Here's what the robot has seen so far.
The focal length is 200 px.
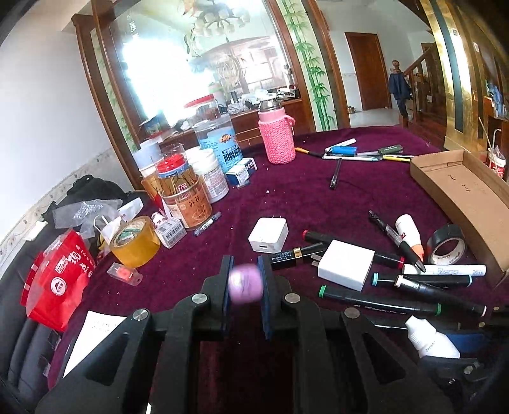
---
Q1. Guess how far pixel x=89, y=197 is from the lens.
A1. 98.0 cm

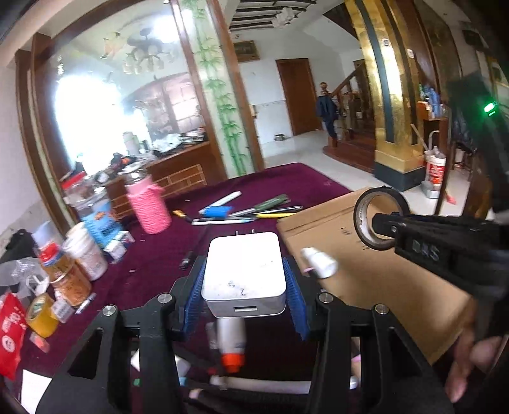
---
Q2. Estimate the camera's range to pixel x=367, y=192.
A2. 15.5 cm

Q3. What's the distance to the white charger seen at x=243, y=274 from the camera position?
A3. 10.2 cm

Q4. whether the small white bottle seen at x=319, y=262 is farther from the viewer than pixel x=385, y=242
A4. Yes

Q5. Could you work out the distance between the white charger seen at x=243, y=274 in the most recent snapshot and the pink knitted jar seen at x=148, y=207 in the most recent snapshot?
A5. 40.5 cm

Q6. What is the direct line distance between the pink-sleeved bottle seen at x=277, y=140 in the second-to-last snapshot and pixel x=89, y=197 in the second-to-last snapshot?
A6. 120.7 cm

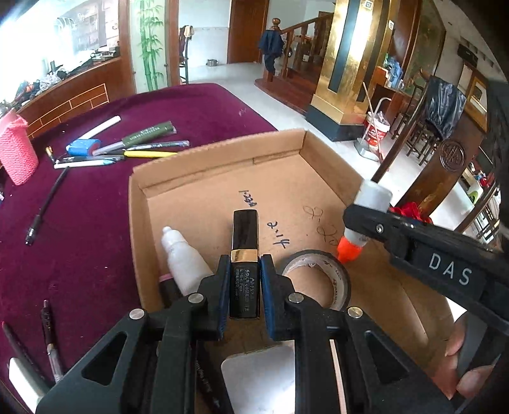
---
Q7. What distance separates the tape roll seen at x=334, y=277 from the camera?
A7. 13.4 cm

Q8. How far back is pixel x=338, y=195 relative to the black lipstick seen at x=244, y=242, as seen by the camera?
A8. 7.9 cm

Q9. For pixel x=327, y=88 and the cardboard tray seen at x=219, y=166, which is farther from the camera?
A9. Pixel x=327, y=88

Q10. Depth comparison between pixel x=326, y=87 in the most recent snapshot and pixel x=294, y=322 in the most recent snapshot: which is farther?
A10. Pixel x=326, y=87 in the most recent snapshot

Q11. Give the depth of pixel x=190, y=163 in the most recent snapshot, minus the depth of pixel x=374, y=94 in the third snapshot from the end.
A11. -320.2 cm

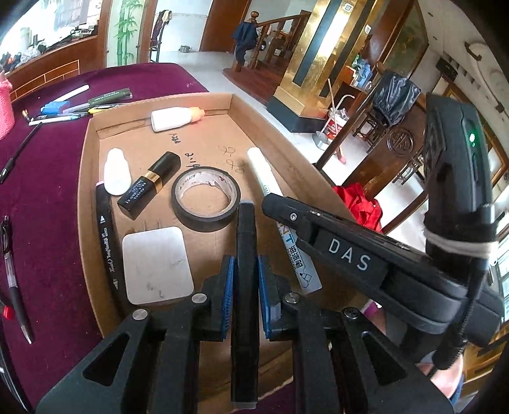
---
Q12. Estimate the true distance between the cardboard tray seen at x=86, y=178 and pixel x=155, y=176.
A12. 6.7 cm

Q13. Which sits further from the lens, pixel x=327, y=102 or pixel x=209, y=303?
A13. Pixel x=327, y=102

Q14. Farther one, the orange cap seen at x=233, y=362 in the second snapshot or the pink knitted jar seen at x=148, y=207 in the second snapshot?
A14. The pink knitted jar

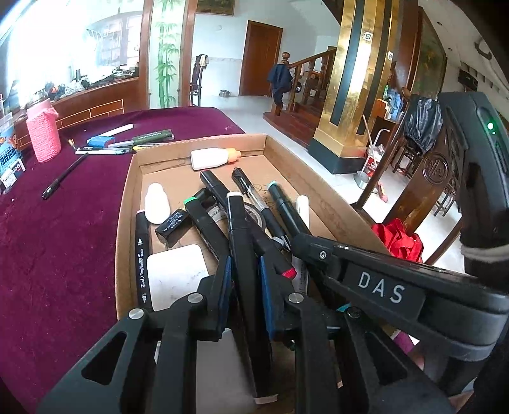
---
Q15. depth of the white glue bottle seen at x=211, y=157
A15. 25.6 cm

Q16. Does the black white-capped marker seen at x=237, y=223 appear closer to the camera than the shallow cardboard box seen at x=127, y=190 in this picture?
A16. Yes

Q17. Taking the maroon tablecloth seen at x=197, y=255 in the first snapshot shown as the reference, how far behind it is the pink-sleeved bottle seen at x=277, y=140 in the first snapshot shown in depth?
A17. 15.3 cm

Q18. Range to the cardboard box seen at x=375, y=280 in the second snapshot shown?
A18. 20.0 cm

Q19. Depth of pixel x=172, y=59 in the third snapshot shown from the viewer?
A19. 77.1 cm

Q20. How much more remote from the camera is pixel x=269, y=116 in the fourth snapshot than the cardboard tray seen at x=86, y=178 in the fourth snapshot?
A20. 187.2 cm

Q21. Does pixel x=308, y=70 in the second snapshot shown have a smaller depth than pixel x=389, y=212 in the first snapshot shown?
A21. No

